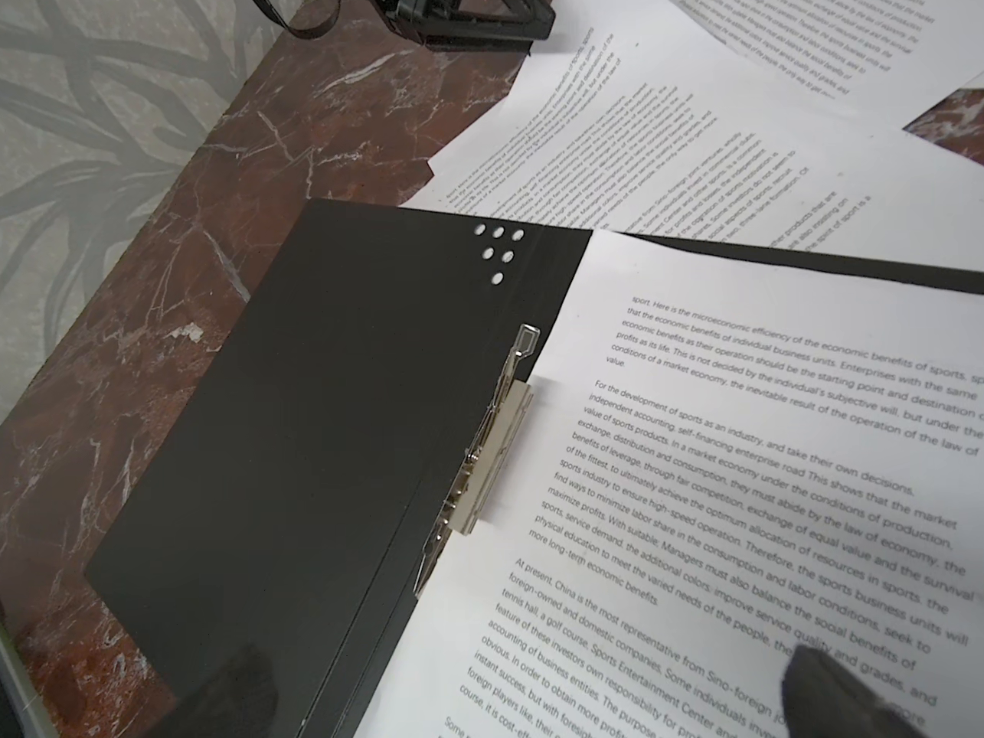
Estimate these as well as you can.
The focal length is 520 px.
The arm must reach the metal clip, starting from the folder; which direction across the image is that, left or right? right
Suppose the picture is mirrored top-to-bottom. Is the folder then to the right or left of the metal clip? left
